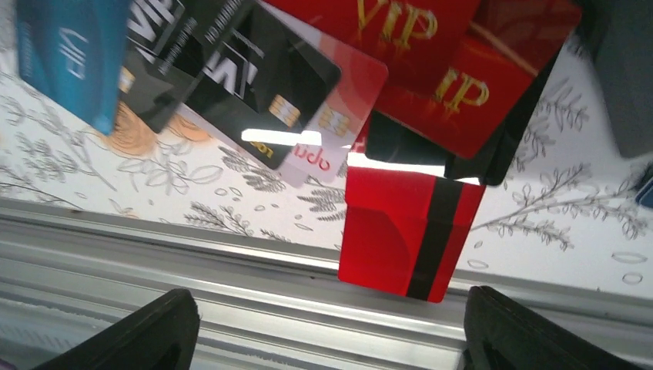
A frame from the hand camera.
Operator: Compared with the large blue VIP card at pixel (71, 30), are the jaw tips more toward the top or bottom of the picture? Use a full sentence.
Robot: The jaw tips are nearer the bottom of the picture than the large blue VIP card at pixel (71, 30).
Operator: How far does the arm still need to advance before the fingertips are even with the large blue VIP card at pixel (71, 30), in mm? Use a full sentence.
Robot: Counting only the direction the gripper points, the large blue VIP card at pixel (71, 30) is ahead of the jaw tips by 80 millimeters.
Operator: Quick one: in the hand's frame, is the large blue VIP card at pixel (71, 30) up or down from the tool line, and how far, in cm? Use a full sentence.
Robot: The up/down move of the end effector in its own frame that lines it up with the large blue VIP card at pixel (71, 30) is 7.2 centimeters up.
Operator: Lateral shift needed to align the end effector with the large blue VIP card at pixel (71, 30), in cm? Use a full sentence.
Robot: The lateral shift required before the jaws line up with the large blue VIP card at pixel (71, 30) is 11.4 centimeters to the left.
